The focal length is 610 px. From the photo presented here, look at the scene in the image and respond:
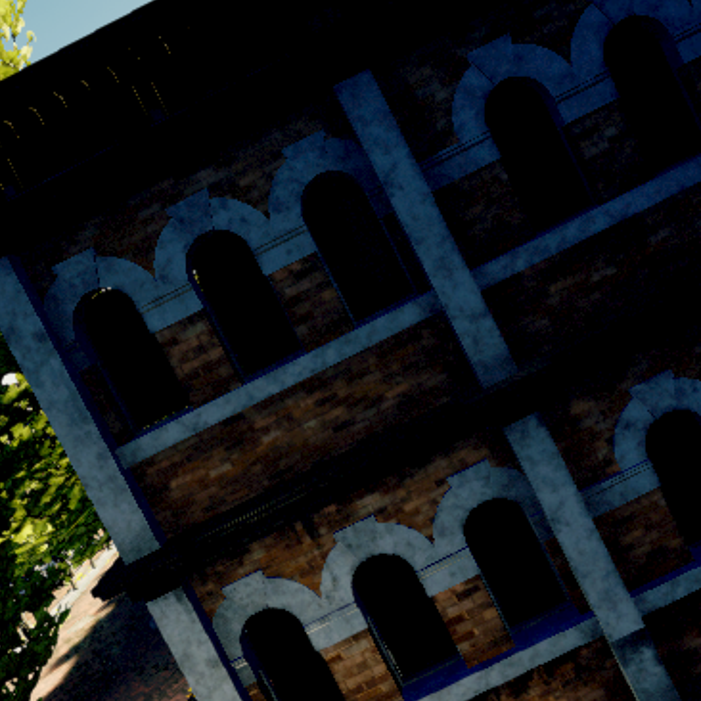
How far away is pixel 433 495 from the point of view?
4.87 metres

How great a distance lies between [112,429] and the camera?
15.8ft

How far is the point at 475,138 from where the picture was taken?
4.46 m

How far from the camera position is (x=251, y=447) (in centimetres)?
482

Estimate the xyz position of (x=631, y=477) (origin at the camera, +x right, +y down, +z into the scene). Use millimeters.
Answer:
(2157, 959, 4827)

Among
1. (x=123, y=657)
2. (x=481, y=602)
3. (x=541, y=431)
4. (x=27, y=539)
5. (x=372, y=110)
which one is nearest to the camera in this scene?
(x=372, y=110)

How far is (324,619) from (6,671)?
3.15 metres

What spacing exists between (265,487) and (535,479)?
2.05 metres

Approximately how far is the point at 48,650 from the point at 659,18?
740 centimetres

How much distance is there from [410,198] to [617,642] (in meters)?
3.70

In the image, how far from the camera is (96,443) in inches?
183

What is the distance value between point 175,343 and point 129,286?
56 centimetres

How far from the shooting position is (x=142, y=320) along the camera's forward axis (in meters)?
4.86

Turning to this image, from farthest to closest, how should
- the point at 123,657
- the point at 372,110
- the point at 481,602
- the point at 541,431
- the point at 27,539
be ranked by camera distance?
the point at 123,657 > the point at 27,539 > the point at 481,602 > the point at 541,431 > the point at 372,110

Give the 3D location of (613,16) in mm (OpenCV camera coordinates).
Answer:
(1940, -2470, 4335)

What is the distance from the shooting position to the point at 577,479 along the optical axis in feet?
15.9

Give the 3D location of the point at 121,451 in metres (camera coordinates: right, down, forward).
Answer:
(-1.75, 0.75, 4.74)

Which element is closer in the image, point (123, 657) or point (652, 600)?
point (652, 600)

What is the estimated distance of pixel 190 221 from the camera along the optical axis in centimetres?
455

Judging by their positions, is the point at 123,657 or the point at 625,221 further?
the point at 123,657

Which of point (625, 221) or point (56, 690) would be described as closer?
point (625, 221)

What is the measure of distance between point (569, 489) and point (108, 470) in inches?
136

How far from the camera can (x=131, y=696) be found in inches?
681
